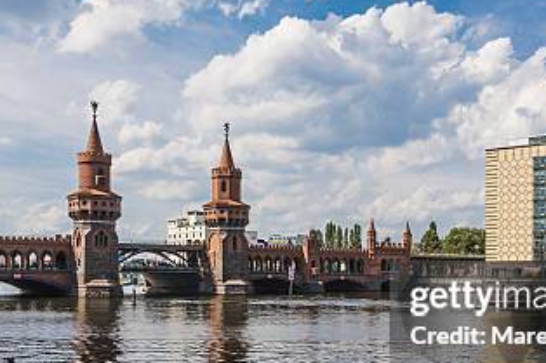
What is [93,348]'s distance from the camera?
43.7 m

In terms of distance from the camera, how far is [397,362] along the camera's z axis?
122 ft

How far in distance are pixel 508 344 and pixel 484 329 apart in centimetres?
1150

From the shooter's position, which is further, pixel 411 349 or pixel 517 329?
pixel 517 329

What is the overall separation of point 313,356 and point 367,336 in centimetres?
1228

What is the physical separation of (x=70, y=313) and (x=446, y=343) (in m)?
40.0

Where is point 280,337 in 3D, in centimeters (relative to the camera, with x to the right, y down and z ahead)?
(55, 1067, 4982)

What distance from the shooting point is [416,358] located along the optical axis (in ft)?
127

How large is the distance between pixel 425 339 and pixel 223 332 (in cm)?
1475

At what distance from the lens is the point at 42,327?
57.1m

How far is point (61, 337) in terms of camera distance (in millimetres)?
49369

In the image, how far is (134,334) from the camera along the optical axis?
52113 mm

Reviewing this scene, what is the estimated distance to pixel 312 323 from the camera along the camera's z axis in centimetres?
6125

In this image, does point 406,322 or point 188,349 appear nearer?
point 188,349

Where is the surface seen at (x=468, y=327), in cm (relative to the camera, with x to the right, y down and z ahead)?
(1601, 1196, 5945)

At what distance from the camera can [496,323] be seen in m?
63.7

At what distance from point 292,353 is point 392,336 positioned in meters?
12.2

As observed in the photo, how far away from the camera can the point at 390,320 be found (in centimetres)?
6551

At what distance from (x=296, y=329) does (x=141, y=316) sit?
18484mm

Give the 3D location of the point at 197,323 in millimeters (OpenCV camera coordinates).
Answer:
(-6286, 11933, 61374)
